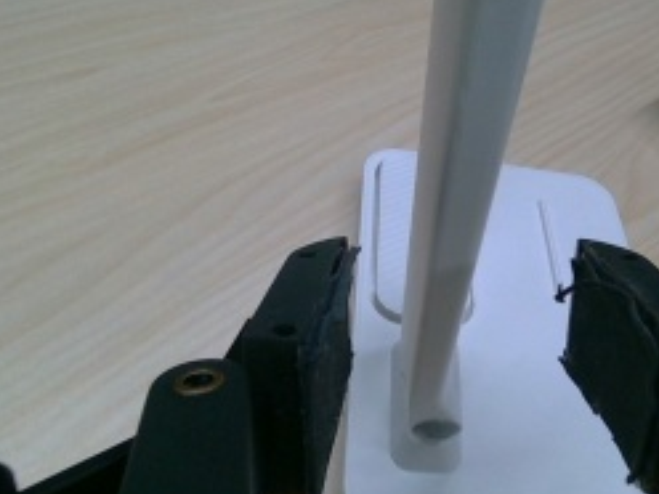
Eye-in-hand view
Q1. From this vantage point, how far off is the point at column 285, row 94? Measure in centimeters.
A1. Around 32.5 cm.

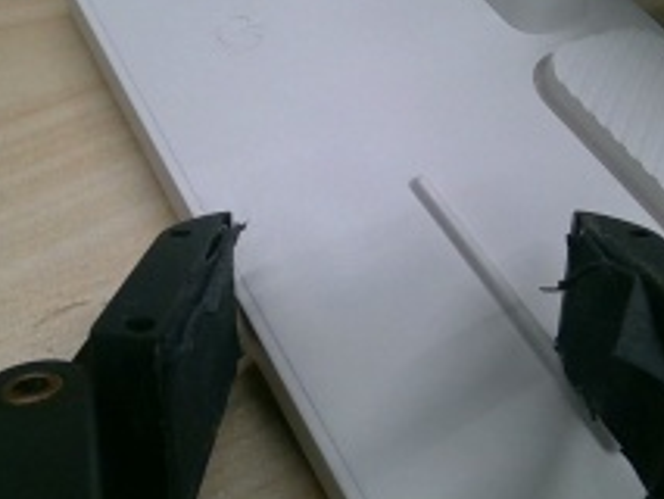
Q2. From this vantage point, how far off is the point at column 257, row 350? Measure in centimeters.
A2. Around 9.3 cm.

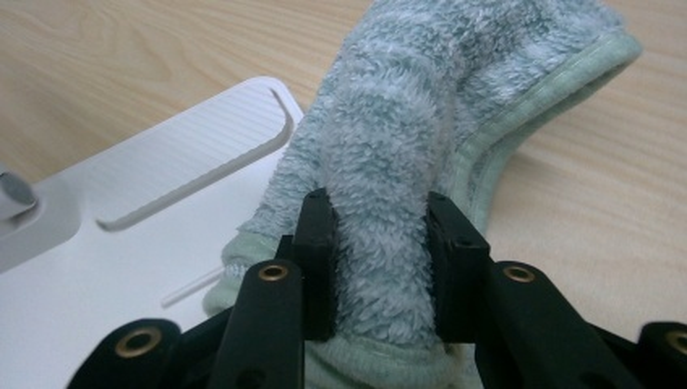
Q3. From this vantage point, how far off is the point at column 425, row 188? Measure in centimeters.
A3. Around 8.5 cm.

